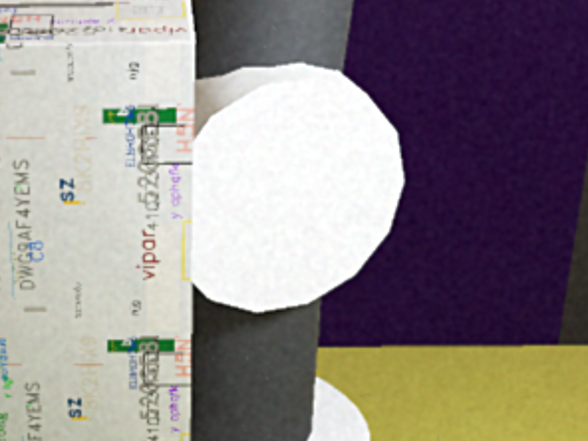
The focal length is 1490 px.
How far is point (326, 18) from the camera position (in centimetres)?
63.6

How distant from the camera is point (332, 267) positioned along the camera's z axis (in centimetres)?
66.6

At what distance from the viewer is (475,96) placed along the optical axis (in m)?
1.917

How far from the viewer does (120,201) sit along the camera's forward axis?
0.552 metres
